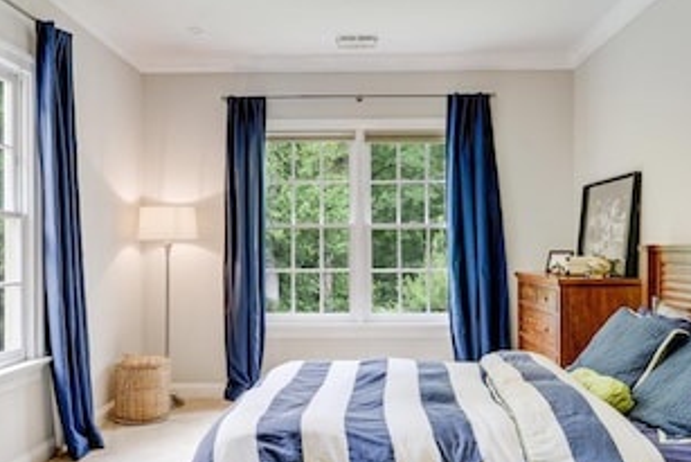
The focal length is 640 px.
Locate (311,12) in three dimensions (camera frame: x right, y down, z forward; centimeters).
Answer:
(-21, -135, 404)

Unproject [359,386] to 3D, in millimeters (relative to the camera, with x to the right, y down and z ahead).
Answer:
(59, 679, 2730)

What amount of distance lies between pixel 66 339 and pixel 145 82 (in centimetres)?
232

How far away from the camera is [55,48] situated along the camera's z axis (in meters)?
3.56

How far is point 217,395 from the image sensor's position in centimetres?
499

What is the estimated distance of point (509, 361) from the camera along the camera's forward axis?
3073 millimetres

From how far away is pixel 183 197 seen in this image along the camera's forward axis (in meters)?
5.10

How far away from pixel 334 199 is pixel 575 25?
2.16 m

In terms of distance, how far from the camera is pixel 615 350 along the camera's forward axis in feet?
9.21

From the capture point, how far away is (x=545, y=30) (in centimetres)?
442

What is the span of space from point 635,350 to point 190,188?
11.6ft

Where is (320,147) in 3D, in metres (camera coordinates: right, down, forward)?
(-0.20, -0.66, 5.17)

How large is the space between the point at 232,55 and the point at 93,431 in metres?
2.85

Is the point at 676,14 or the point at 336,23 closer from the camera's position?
the point at 676,14

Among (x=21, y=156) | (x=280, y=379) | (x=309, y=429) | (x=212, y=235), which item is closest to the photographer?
(x=309, y=429)

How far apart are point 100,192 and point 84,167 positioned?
0.26 meters

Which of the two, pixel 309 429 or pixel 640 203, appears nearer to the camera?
pixel 309 429

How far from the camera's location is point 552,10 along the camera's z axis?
4039 mm

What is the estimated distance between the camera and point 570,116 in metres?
4.98

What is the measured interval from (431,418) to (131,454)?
2208 millimetres

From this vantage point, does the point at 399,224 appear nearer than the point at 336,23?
No

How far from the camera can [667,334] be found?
2.67 meters

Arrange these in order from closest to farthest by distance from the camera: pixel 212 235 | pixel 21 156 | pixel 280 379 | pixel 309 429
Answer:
pixel 309 429, pixel 280 379, pixel 21 156, pixel 212 235
